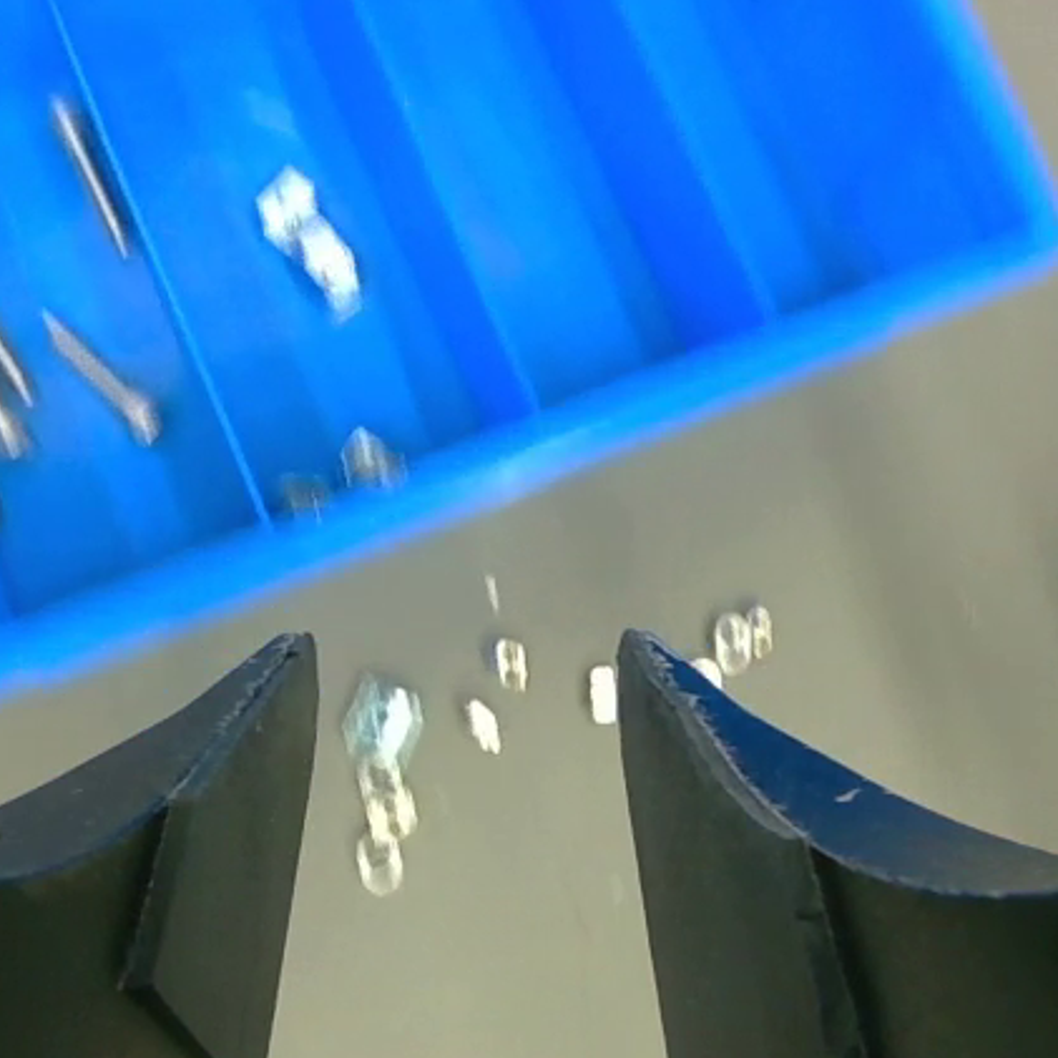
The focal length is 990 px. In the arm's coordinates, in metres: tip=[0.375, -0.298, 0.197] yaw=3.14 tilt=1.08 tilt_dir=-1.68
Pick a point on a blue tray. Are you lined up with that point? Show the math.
Blue tray: at (119, 609)
Spot straight below the gripper: (364, 695)
Error right in the image ≈ -0.066 m
Error up in the image ≈ 0.016 m
Image right, in the arm's axes = (cos(yaw), sin(yaw)) = (cos(3.14), sin(3.14)) = (-1.000, 0.002)
Image up, in the arm's axes = (-sin(yaw), cos(yaw)) = (-0.002, -1.000)
Move = error right · image right + error up · image up = -0.066 · (-1.000, 0.002) + 0.016 · (-0.002, -1.000) = (0.066, -0.016) m
New position = tip + move = (0.375, -0.298) + (0.066, -0.016) = (0.441, -0.314) m
Length of the move = √(0.066² + (-0.016)²) = 0.068 m
Lined up (within 0.02 m)? 0.068 ≥ 0.02, so no
